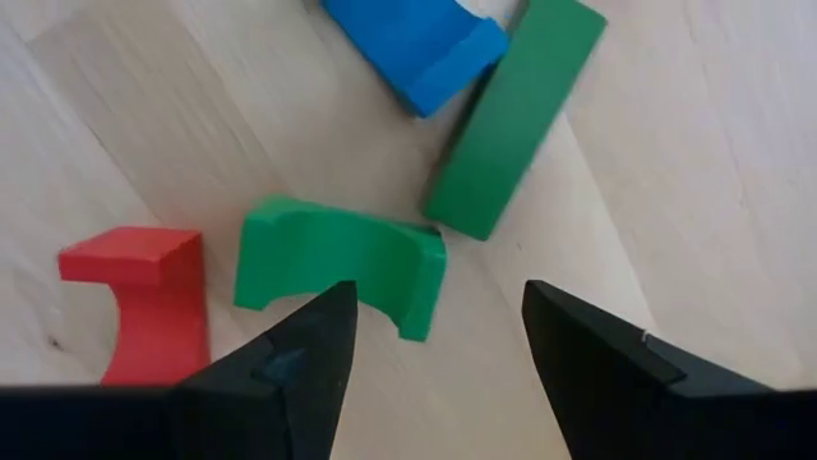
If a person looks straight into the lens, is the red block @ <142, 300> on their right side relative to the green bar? yes
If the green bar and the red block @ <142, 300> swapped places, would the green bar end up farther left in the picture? yes
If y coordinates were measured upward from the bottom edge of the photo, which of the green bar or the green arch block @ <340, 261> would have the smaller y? the green arch block
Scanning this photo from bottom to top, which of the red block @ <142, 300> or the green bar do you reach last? the green bar
